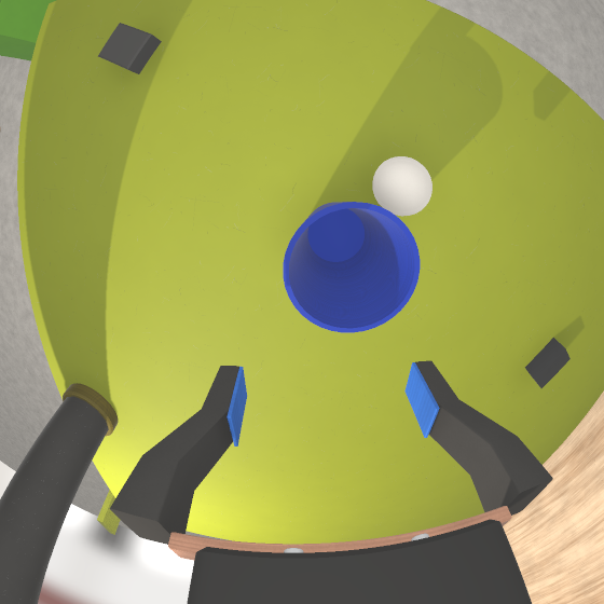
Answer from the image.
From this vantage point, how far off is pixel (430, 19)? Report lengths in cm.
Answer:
13.8 cm
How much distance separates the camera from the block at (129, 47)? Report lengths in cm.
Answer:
13.3 cm
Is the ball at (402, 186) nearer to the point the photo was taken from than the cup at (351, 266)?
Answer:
yes
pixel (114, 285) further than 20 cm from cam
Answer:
yes
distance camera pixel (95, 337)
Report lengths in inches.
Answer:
10.7 in
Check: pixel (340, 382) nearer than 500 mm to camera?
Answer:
yes
